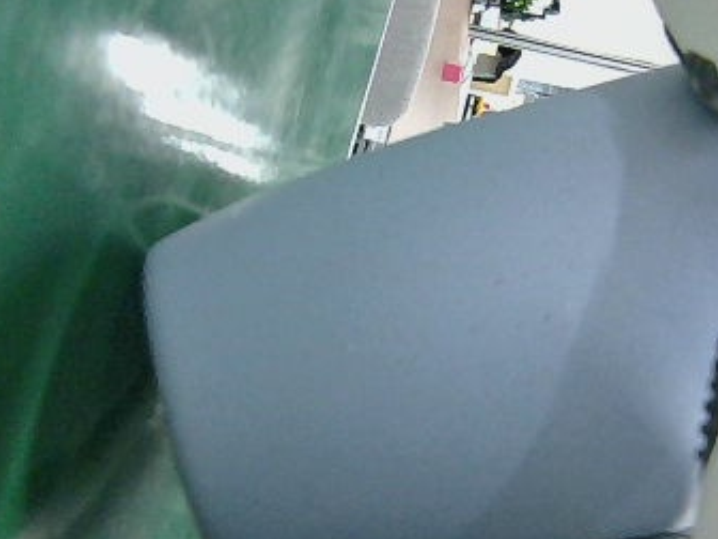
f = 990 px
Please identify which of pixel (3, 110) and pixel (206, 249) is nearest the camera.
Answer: pixel (3, 110)
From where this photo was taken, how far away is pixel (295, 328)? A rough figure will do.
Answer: 12 centimetres
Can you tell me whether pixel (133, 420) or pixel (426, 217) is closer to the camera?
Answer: pixel (426, 217)
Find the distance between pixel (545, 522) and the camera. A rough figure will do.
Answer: 12 centimetres
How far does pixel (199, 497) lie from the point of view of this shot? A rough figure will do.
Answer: 12 centimetres
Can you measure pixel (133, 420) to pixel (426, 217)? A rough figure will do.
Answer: 7 centimetres
